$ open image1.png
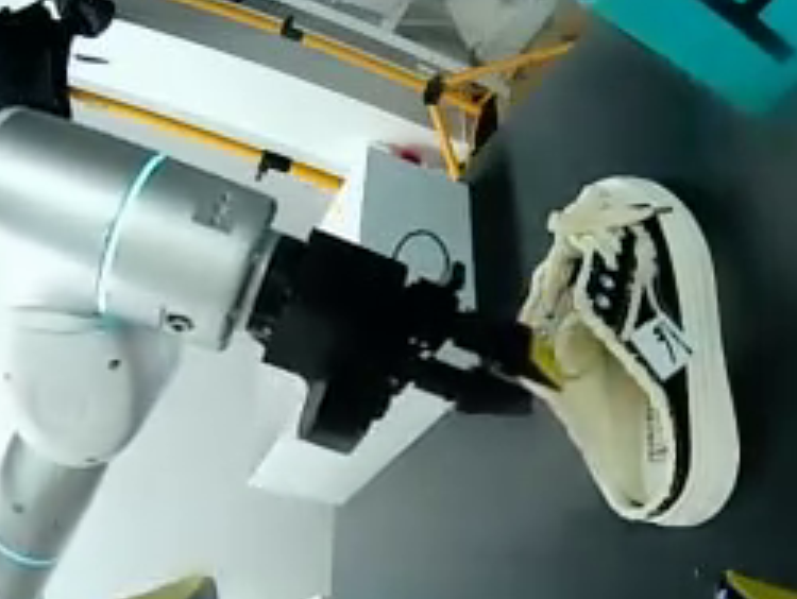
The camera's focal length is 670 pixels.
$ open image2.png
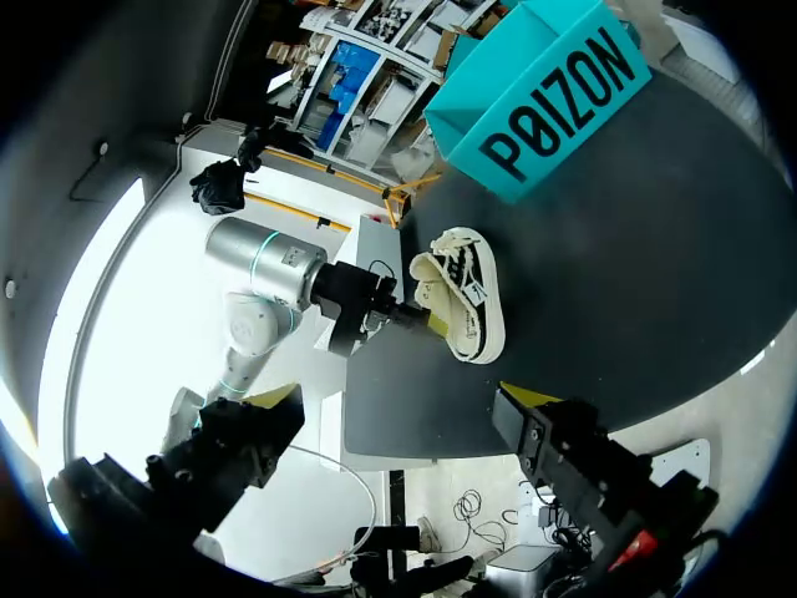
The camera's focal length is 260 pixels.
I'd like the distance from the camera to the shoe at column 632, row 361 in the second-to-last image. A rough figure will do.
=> Roughly 36 centimeters from the viewpoint.
